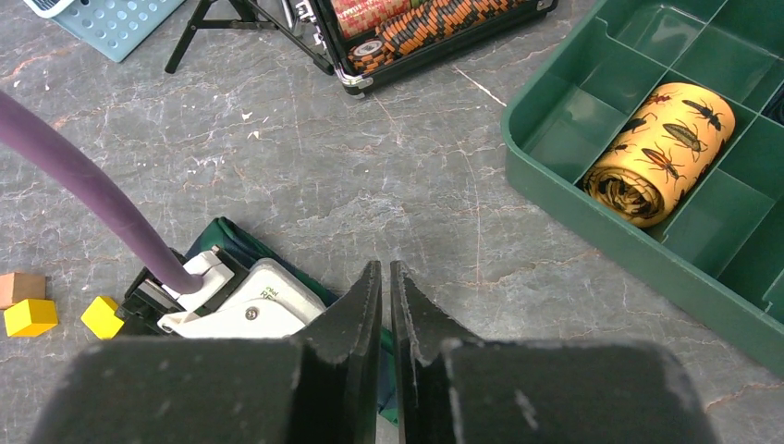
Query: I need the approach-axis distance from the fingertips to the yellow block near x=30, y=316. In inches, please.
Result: 3.1in
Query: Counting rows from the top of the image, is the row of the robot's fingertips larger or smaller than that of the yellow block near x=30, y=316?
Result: smaller
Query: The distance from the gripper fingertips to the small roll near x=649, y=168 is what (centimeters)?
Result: 18.8cm
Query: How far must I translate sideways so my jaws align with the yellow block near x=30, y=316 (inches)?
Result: left 12.7in
